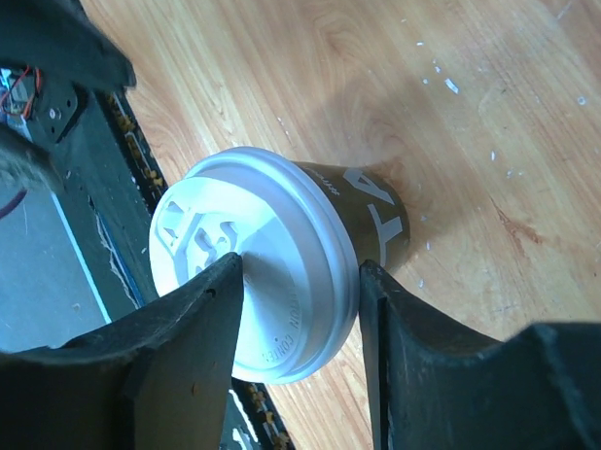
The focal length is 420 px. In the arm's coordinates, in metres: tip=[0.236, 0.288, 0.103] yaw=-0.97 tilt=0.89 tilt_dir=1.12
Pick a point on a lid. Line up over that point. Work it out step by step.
Lid: pixel (242, 207)
Going straight down, the gripper lands at: (300, 264)
Error right in the image: about -0.011 m
Error up in the image: about 0.022 m
Image right, in the arm's axes = (cos(yaw), sin(yaw)) = (cos(-0.97), sin(-0.97)) = (0.565, -0.825)
Image up, in the arm's axes = (-sin(yaw), cos(yaw)) = (0.825, 0.565)
Move = error right * image right + error up * image up = -0.011 * (0.565, -0.825) + 0.022 * (0.825, 0.565) = (0.012, 0.022) m
Target = tip + move = (0.236, 0.288) + (0.012, 0.022) = (0.248, 0.310) m
Length of the move = sqrt(0.012^2 + 0.022^2) = 0.025 m
Lined up to begin with (within 0.02 m)? 0.025 >= 0.02, so no
